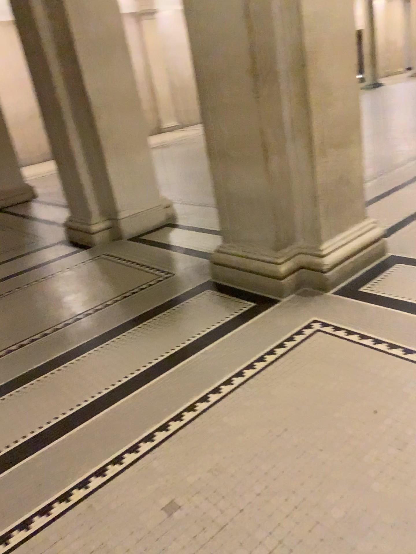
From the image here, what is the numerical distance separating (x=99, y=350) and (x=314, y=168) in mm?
1771

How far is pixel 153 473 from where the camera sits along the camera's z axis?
1.81 metres

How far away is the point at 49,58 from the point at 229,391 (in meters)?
3.79

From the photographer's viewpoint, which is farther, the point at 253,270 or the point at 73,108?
the point at 73,108

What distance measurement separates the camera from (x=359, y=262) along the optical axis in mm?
3166

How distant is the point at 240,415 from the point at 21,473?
0.95 meters

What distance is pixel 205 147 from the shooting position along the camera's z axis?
9.86 feet

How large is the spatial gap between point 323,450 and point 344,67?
84.8 inches

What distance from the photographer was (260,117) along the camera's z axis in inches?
110

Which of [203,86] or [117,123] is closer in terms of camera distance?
[203,86]

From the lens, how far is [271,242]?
122 inches

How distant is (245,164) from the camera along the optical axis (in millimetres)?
3023

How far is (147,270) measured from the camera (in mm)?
3936

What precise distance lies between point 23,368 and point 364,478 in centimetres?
201

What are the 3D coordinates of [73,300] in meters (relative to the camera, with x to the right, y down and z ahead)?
(-1.04, 0.23, 3.60)

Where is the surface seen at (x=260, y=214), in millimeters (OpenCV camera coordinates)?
(350, -375, 3037)

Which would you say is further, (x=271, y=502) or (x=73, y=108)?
(x=73, y=108)

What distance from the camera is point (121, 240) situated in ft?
16.2

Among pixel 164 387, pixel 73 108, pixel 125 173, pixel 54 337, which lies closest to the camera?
pixel 164 387

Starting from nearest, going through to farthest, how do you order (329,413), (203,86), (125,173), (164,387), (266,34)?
1. (329,413)
2. (164,387)
3. (266,34)
4. (203,86)
5. (125,173)

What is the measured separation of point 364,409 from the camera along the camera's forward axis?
6.36ft

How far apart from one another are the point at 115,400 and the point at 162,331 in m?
0.68

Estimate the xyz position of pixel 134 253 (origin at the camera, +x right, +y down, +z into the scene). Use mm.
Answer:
(-702, -172, 4453)
